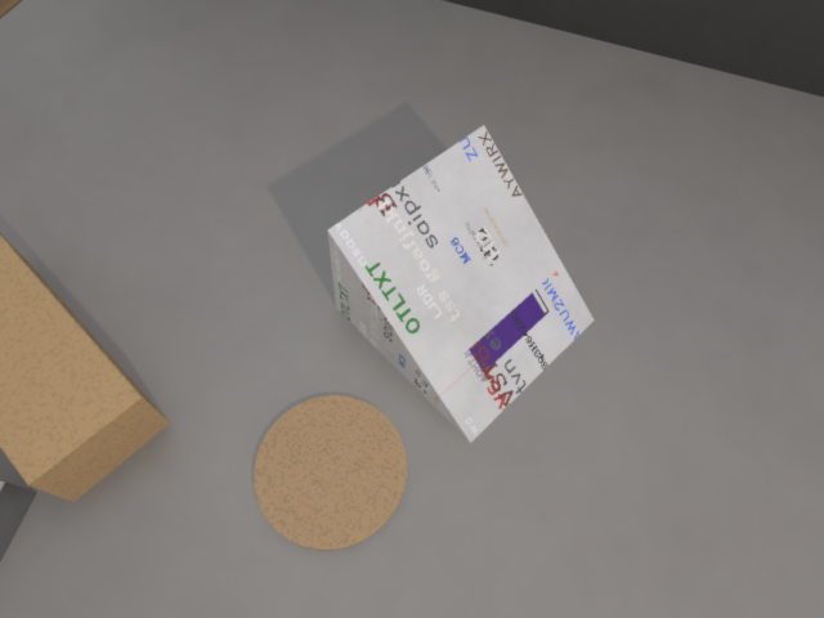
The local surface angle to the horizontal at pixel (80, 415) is 0°.
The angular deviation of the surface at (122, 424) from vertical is 0°.
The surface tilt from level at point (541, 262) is 34°.
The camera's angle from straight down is 30°.
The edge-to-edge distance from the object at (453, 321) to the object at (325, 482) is 29 millimeters.
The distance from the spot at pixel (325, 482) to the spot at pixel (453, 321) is 125 millimeters.
